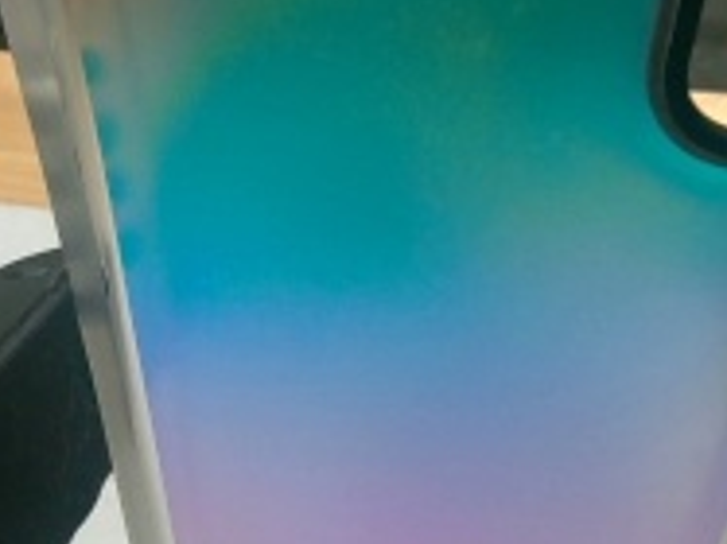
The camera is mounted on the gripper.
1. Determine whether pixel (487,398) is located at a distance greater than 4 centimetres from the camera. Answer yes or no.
Yes
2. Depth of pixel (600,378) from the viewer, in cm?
Roughly 8.0 centimetres
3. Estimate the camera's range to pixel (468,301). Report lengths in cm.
Roughly 7.7 centimetres
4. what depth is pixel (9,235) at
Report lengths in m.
Roughly 0.295 metres
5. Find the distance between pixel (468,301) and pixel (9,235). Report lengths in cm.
Roughly 25.6 centimetres
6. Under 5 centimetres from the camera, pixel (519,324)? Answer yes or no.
No
